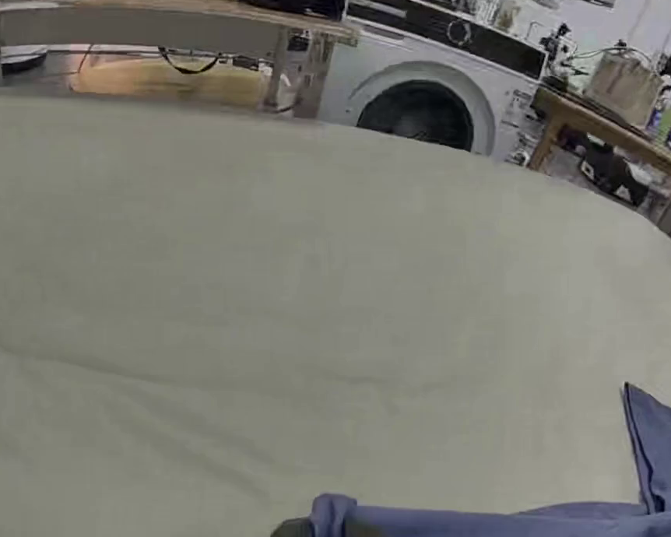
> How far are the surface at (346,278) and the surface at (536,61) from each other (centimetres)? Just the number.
109
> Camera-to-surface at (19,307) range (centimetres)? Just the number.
26
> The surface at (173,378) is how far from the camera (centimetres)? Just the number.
25
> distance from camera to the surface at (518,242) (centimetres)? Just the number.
57
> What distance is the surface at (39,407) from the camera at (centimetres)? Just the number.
20
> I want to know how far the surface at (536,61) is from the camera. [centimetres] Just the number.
110
